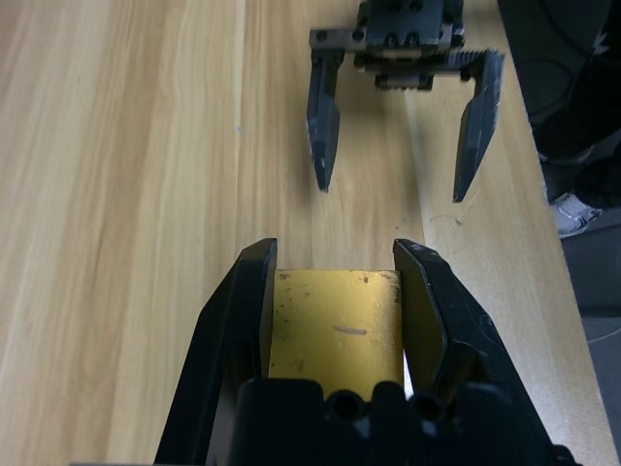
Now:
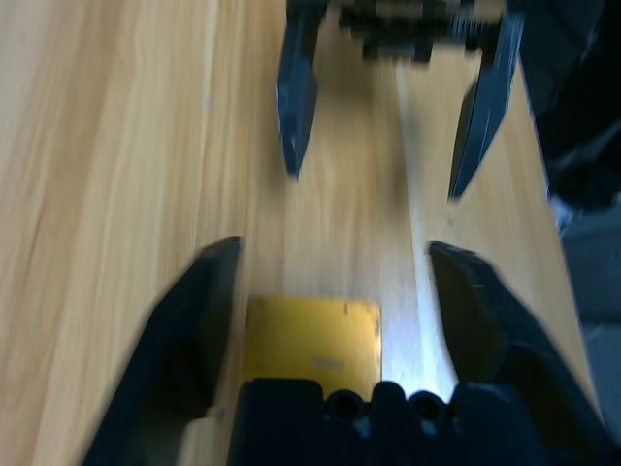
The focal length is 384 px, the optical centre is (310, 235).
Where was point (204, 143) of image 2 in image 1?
[238, 162]
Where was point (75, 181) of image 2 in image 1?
[129, 200]
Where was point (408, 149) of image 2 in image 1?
[417, 158]
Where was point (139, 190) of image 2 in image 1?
[184, 206]
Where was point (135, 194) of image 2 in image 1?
[181, 209]
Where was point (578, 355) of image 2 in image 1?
[579, 335]
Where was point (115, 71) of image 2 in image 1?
[159, 104]
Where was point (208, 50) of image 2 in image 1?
[237, 81]
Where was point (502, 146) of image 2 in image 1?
[502, 152]
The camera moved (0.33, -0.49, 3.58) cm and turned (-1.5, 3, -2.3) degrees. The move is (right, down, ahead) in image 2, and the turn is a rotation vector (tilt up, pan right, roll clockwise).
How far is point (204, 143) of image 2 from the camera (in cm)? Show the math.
Match in image 1: (238, 162)
Lens distortion: small
With the camera's turn undone = (238, 162) rotated by (1.5, -3, 2.3) degrees = (220, 147)
Disparity in x = 220 − 204 = 16 px
Pixels from centre = 220 − 310 = -90 px
Depth = (focal length × move right − pixels from centre × move ahead) / disparity = (384 × 0.33 − (-90) × 3.58) / 16 = (126.72 − (-322.2)) / 16 = 448.92 / 16 = 28.1 cm
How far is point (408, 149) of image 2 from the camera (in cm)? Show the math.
Match in image 1: (417, 158)
Lens distortion: small
With the camera's turn undone = (417, 158) rotated by (1.5, -3, 2.3) degrees = (399, 153)
Disparity in x = 399 − 408 = -9 px, too small to triangulate
Estimated depth ≈ 26.3 cm
